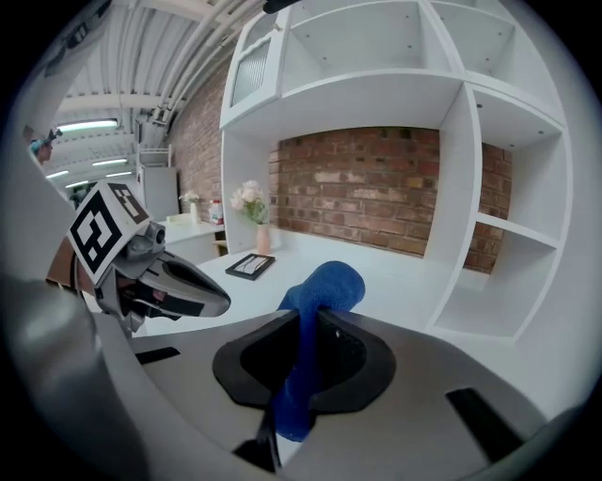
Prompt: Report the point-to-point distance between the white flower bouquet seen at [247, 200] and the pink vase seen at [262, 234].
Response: 15.6 cm

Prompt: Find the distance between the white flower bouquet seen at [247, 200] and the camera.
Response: 44.5 cm

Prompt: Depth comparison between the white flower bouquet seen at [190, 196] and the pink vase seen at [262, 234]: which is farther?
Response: The white flower bouquet

